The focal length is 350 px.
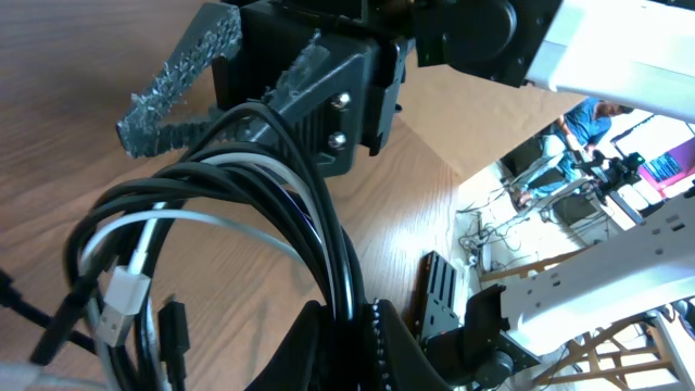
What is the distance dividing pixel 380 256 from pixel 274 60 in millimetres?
430

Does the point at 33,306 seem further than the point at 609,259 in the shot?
No

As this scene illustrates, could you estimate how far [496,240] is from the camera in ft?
9.337

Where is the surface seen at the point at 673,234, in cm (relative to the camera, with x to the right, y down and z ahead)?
(25.0, 2.9, 27.0)

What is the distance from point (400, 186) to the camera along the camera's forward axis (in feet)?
2.334

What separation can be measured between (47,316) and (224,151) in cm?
26.9

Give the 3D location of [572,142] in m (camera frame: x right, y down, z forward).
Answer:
(1.479, -0.353, 2.324)

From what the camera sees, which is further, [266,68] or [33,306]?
[33,306]

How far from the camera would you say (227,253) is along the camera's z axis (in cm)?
39.6

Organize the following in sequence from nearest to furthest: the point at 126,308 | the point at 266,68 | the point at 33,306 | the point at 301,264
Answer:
1. the point at 126,308
2. the point at 266,68
3. the point at 33,306
4. the point at 301,264

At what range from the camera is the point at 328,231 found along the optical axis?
95 mm

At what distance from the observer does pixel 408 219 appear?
0.668 m

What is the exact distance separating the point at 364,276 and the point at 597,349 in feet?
7.368

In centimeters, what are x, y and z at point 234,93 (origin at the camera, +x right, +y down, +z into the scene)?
(-5.9, -5.2, 18.0)

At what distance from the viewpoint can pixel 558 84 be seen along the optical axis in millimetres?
207

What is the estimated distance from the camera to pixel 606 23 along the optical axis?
18.8cm

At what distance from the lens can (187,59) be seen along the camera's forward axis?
147 mm

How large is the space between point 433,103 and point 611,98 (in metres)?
0.663

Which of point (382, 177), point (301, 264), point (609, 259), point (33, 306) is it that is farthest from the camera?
point (382, 177)

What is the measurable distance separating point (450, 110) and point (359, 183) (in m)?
0.360

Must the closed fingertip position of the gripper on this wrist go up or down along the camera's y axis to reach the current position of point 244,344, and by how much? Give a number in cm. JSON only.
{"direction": "down", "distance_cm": 11.7}

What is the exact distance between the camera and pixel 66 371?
0.857 ft

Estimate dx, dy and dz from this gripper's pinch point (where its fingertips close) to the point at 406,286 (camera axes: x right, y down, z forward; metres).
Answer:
(0.091, 0.110, 0.465)

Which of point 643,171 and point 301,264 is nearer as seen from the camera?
point 301,264

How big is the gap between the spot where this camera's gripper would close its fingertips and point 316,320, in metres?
0.017

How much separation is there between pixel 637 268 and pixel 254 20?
12.90 inches

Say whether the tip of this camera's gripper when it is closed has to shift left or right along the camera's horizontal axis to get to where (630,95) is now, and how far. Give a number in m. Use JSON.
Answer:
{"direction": "right", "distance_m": 0.165}
